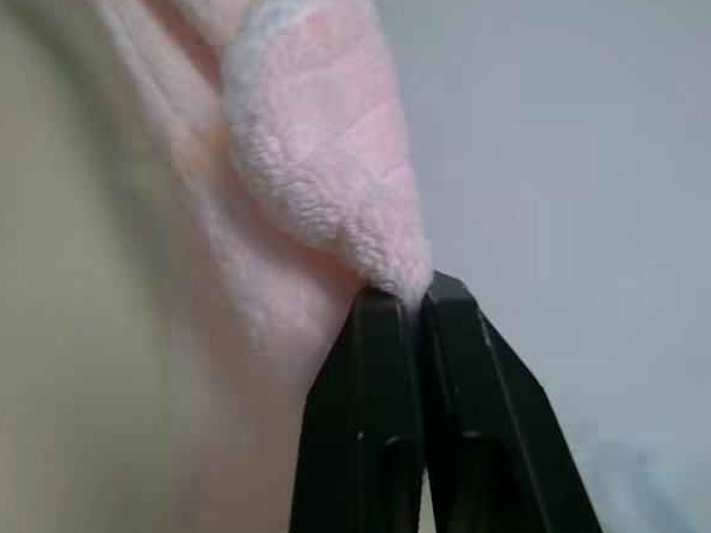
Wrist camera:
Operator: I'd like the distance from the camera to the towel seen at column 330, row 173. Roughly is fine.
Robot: I'd estimate 8 centimeters.
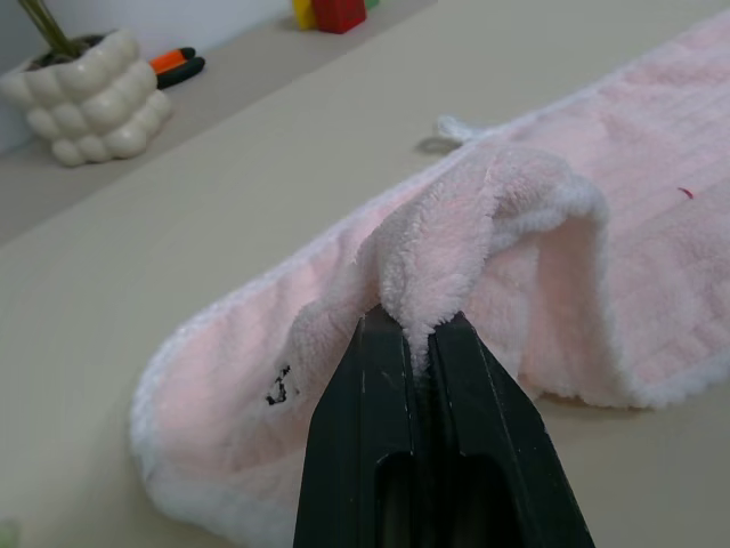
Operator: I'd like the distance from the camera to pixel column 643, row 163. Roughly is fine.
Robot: I'd estimate 22 centimeters.
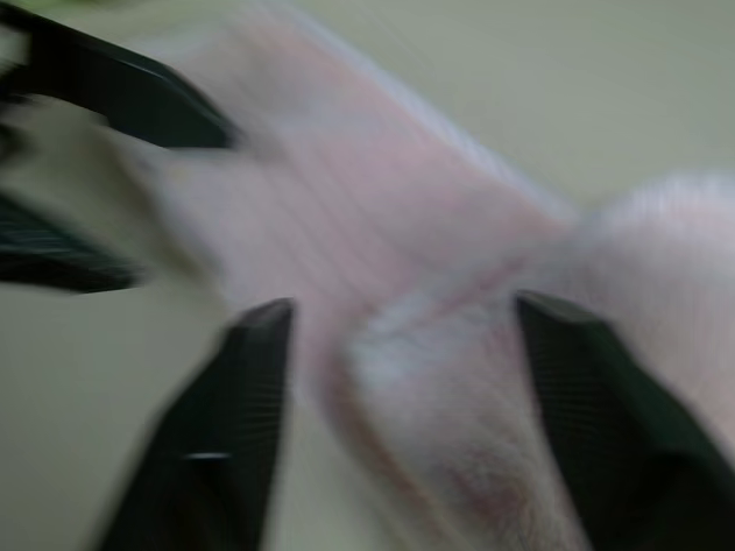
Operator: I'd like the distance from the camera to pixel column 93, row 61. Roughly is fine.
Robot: I'd estimate 14 centimeters.
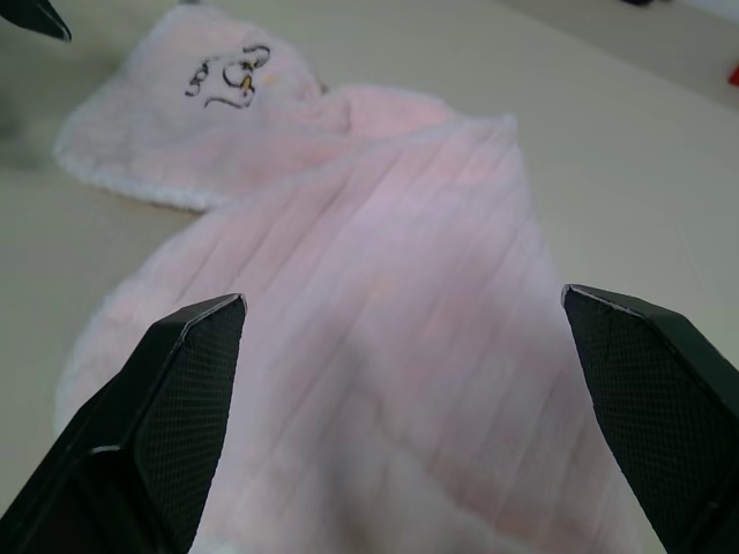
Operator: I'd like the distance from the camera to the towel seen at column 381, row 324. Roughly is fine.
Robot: I'd estimate 17 centimeters.
